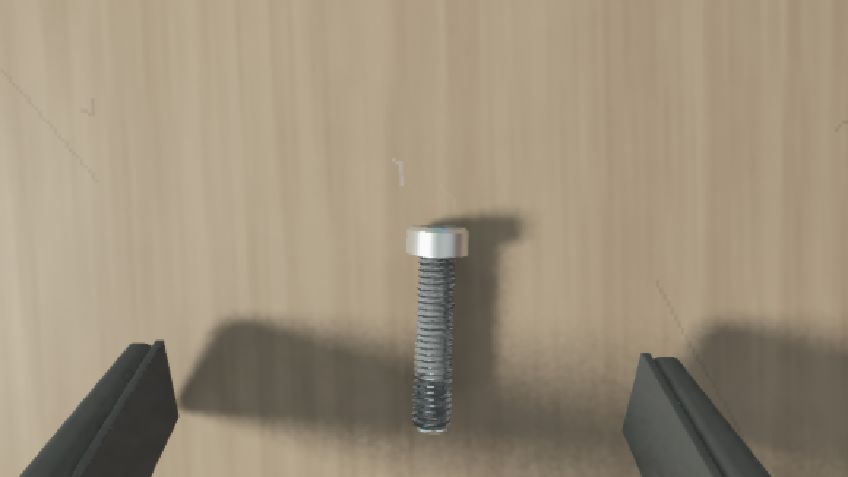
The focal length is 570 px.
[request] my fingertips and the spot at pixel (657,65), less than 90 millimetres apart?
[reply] yes
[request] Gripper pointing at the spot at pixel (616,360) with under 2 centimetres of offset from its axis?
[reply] no
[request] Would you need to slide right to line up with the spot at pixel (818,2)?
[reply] yes
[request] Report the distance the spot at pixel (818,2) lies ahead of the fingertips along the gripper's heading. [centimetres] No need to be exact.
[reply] 3 centimetres
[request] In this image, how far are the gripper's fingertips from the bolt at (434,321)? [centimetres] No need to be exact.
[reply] 1 centimetre
